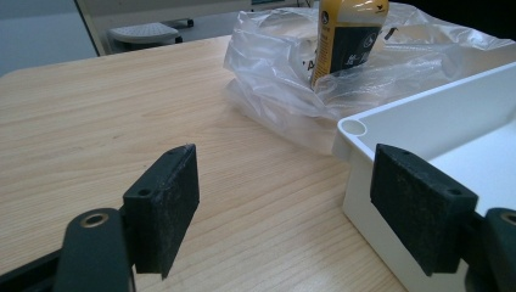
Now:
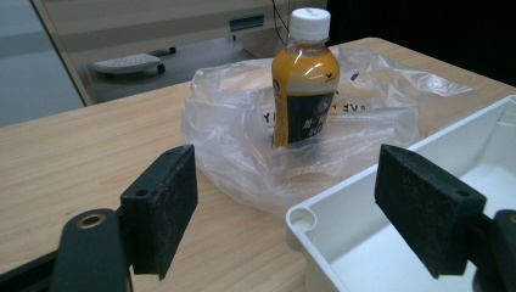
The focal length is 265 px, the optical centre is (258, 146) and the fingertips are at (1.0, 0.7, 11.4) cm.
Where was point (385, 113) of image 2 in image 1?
[432, 46]
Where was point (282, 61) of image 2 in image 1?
out of view
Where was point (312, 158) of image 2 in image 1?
[359, 82]
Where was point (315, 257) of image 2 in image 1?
[368, 154]
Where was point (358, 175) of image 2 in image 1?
[405, 99]
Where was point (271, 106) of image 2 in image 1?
[308, 54]
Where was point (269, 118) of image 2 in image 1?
[305, 66]
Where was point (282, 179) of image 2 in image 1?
[331, 98]
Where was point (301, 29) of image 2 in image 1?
out of view
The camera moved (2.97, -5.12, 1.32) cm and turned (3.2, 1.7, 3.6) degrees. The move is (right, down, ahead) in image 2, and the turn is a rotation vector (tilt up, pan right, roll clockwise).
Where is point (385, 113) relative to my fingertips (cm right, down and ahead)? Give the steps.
Same point in image 1: (432, 46)
Lens distortion: small
With the camera's turn undone = (432, 46) rotated by (-3.2, -1.7, -3.6) degrees = (412, 54)
Parallax in y = 54 − 113 = -59 px
Pixels from centre = 54 − 146 = -92 px
Depth = (focal length × move down − pixels from centre × move ahead) / parallax = (265 × (-5.12) − (-92) × 1.32) / (-59) = (-1356.8 − (-121.44)) / (-59) = -1235.36 / (-59) = 20.9 cm
Right of the camera = (x − centre x) × depth / focal length = (385 − 258) × 20.9 / 265 = 10.0 cm
Down from the camera = (y − centre y) × depth / focal length = (113 − 146) × 20.9 / 265 = -2.6 cm
From the fingertips = (right, down, depth) − fingertips = (10.0, -2.6, 20.9) − (1.0, 0.7, 11.4) = (9.0, -3.3, 9.5) cm
Between the fingers? no
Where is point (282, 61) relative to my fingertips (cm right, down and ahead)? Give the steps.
Same point in image 1: out of view, so can't triangulate
Depth by eye ≈ 21.3 cm
Right of the camera = (x − centre x) × depth / focal length = (282 − 258) × 21.3 / 265 = 1.9 cm
Down from the camera = (y − centre y) × depth / focal length = (61 − 146) × 21.3 / 265 = -6.8 cm
From the fingertips = (right, down, depth) − fingertips = (1.9, -6.8, 21.3) − (1.0, 0.7, 11.4) = (0.9, -7.5, 9.9) cm
Between the fingers? no
